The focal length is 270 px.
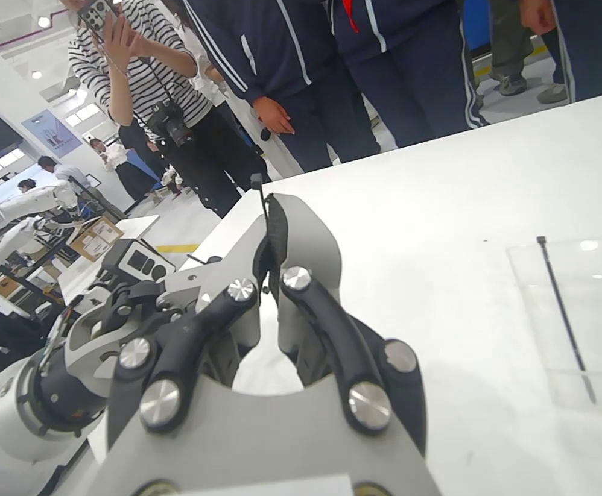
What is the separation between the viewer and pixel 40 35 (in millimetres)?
3269

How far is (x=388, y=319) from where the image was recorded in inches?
10.90

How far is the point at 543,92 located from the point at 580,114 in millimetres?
1457

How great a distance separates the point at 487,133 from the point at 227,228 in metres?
0.52

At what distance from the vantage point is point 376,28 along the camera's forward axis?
0.59m

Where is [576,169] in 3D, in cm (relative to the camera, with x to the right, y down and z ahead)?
(27.0, -8.0, 26.7)

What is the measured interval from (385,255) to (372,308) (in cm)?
6.9

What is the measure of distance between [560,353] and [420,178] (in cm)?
25.4

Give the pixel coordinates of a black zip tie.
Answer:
(258, 181)

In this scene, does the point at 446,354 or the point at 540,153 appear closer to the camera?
the point at 446,354

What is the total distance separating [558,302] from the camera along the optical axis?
20.9cm

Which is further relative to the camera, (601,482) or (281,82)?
(281,82)

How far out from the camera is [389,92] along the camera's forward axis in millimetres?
739

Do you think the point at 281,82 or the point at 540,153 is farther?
the point at 281,82

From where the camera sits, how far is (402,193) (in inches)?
15.09

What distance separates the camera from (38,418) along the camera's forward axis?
18.9cm

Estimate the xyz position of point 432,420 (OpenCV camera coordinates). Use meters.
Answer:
(0.092, 0.119, 0.212)

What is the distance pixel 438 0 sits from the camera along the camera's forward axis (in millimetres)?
542

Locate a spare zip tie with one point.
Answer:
(566, 319)
